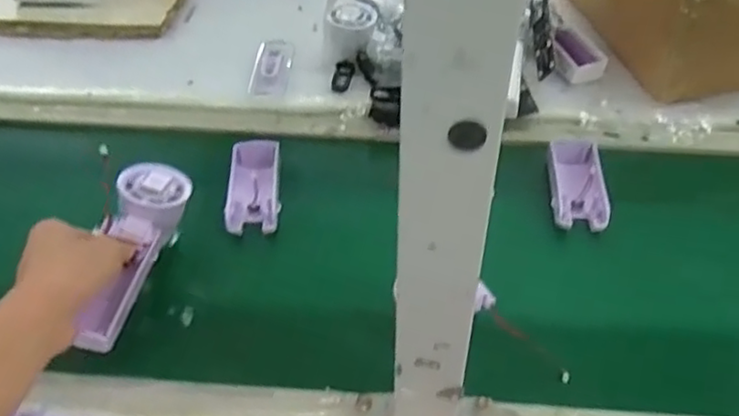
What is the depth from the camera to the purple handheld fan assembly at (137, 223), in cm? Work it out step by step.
Edges: (162, 163), (84, 350)
Real span across the view ≈ 15.9 cm
Apparent span = √((162 − 84)² + (350 − 163)²) = 203 px
Focal length ≈ 670 px
Depth = focal length × real span ÷ apparent span = 670 × 15.9 ÷ 203 = 52.5 cm
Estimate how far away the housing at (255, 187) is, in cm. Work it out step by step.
Edges: (262, 140), (264, 234)
Real span across the view ≈ 9.0 cm
Apparent span = √((264 − 262)² + (234 − 140)²) = 94 px
Depth = focal length × real span ÷ apparent span = 670 × 9.0 ÷ 94 = 64.1 cm
